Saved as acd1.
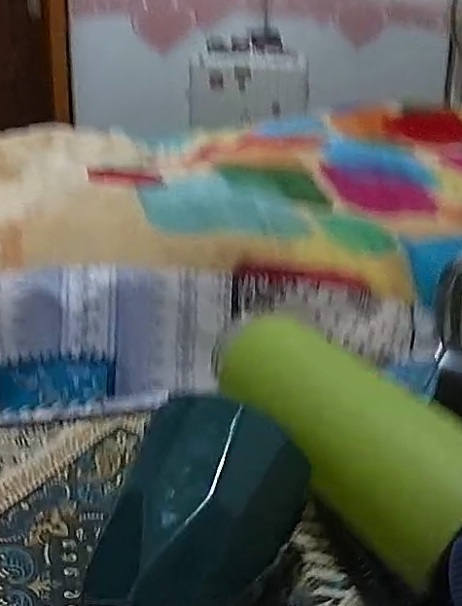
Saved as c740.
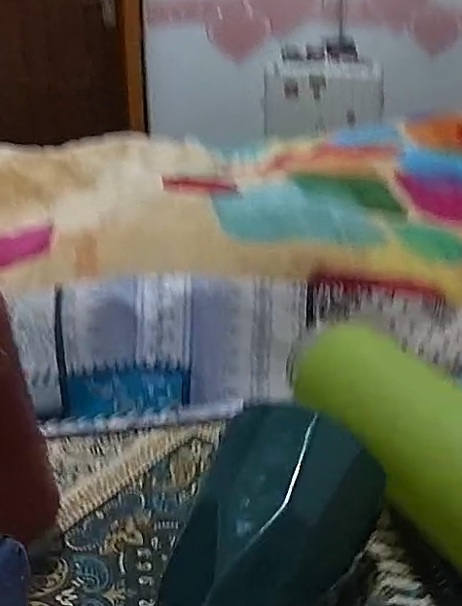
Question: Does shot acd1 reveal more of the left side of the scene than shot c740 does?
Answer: no

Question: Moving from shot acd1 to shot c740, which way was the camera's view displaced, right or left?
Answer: left

